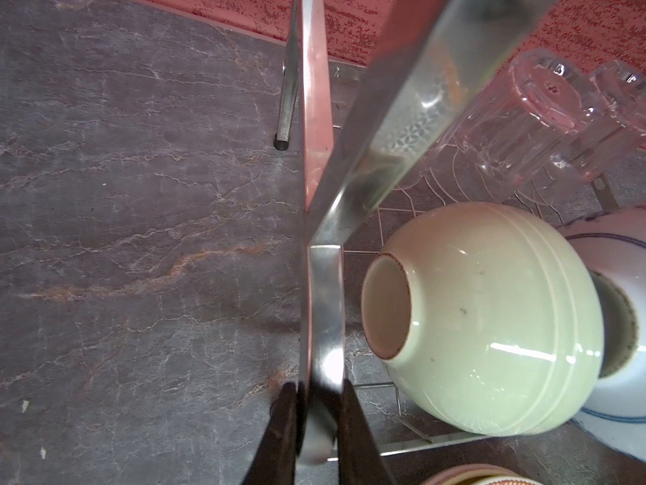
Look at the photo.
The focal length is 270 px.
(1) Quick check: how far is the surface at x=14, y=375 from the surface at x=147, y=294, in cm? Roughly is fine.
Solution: Just about 8 cm.
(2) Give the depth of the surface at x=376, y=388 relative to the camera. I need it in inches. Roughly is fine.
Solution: The depth is 9 in.
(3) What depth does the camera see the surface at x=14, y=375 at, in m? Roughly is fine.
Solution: It's 0.17 m away.
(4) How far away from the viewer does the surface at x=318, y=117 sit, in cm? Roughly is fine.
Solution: About 11 cm from the camera.
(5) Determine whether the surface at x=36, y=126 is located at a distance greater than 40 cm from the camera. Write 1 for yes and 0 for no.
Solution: 0
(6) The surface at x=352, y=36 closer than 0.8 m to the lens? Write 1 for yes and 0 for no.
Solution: 1
